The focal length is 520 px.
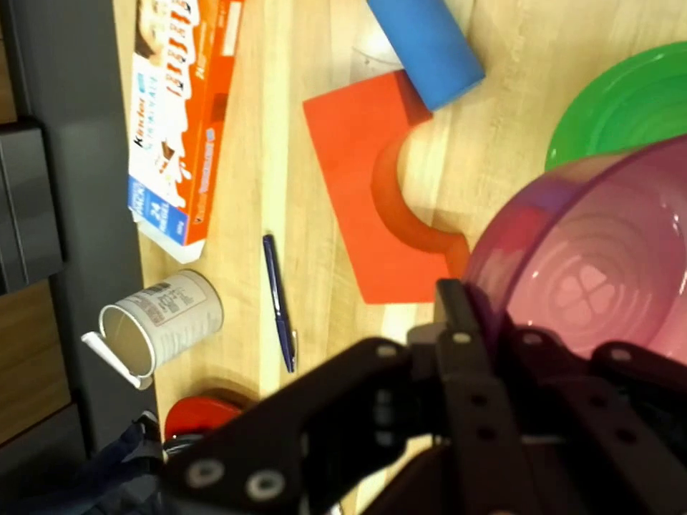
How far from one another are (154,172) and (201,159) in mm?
62

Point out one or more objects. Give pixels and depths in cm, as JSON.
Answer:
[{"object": "can", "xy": [165, 319], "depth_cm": 52.0}, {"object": "pen", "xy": [280, 303], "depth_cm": 50.4}, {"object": "chocolate box", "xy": [177, 122], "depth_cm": 45.7}, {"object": "red arch-shaped block", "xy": [351, 199], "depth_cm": 36.5}, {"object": "blue cylinder", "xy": [431, 54], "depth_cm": 29.8}]

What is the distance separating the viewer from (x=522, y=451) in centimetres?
8.0

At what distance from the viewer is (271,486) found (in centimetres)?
8.5

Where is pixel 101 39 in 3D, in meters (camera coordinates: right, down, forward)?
(-1.017, -0.922, 2.284)

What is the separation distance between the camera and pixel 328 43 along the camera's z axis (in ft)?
1.237

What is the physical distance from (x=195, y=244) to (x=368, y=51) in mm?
271

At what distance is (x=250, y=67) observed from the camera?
426mm

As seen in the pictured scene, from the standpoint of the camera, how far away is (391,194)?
37.4 centimetres

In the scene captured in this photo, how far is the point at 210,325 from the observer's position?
0.561 metres

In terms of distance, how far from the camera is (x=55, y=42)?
2471 mm

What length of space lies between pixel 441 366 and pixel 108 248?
3.066 metres

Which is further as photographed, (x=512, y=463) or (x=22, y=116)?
(x=22, y=116)

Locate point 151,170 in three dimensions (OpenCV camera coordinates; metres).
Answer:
(-0.179, -0.082, 0.503)

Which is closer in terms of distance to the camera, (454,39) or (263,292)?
(454,39)

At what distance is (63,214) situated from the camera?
3026 millimetres

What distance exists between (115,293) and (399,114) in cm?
303.5
